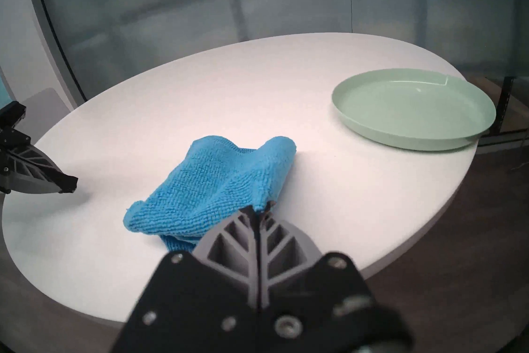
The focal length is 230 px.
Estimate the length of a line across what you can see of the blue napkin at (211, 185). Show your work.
Physical size: about 14.6 cm
Edge pixels: (131, 231), (291, 140)
Size in pixels = sqrt((291 - 131)^2 + (231 - 140)^2) = 184 px
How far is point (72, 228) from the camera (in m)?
0.205
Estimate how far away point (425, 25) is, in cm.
81.9
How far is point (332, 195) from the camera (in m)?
0.182
